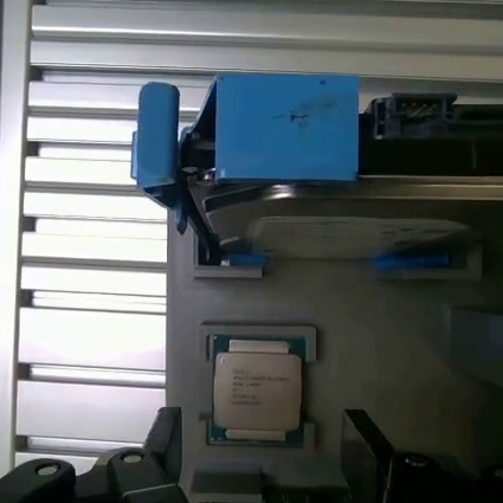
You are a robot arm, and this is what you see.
**Question:** Tell me how wide the small square silver-topped cpu is. Answer in centimetres. Answer in JSON.
**Answer:** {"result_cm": 4.2}

**Question:** In this picture, how far from the camera is the small square silver-topped cpu (centimetres)? Answer in JSON.
**Answer:** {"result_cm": 22.4}

